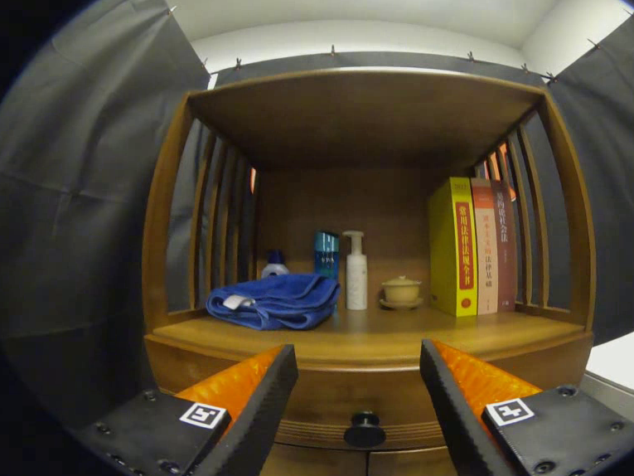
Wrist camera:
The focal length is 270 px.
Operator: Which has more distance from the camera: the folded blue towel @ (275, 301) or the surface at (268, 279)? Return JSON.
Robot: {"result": "surface at (268, 279)"}
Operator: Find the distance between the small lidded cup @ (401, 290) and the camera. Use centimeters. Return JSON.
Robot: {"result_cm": 49.1}
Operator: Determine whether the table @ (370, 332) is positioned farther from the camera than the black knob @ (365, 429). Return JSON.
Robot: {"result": true}
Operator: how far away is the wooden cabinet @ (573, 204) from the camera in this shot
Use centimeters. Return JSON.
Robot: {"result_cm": 22.8}
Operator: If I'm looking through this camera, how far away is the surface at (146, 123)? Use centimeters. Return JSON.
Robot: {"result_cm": 77.0}
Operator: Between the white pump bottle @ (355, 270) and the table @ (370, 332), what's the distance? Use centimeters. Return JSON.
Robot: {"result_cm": 21.2}
